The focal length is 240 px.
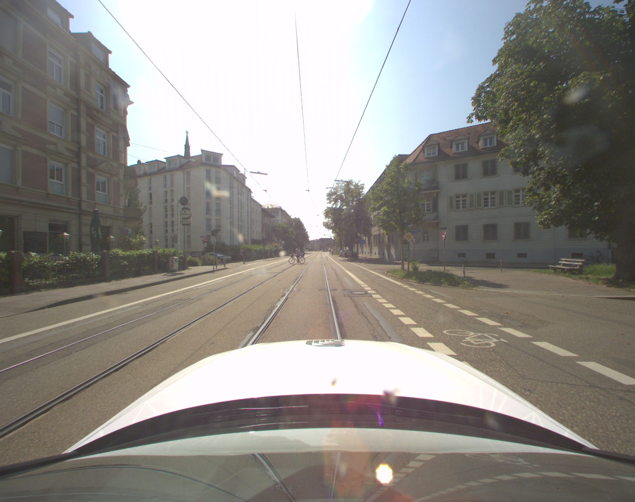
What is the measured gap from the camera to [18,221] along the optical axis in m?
13.3

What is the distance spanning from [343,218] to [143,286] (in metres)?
33.1

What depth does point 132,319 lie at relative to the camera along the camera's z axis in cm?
554

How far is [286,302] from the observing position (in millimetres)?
6989

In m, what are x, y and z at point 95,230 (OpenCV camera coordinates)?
(-14.44, -1.24, 15.18)

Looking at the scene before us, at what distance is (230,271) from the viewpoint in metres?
17.7

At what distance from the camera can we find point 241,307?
20.9 ft

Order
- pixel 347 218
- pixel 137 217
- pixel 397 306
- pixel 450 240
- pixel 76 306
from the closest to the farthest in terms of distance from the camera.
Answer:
pixel 397 306
pixel 76 306
pixel 137 217
pixel 450 240
pixel 347 218

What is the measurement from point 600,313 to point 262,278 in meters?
12.3

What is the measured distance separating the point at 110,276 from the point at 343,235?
156 feet

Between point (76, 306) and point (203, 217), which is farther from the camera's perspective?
point (203, 217)

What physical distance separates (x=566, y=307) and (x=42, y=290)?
17.4 m

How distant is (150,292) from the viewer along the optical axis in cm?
920

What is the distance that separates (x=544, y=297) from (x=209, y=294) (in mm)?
11261

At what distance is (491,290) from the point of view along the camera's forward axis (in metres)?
9.09

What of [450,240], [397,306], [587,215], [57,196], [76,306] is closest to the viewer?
[397,306]

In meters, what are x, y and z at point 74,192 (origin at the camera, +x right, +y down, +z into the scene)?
(-16.86, -3.86, 16.20)

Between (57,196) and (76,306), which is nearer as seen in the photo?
(76,306)

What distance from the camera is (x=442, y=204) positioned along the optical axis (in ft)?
85.8

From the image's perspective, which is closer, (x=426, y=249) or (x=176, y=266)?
(x=176, y=266)

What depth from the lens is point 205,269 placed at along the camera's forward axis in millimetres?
18557

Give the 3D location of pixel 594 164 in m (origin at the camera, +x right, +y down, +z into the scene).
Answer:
(8.57, -2.64, 7.46)

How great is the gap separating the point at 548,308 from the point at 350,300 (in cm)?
505
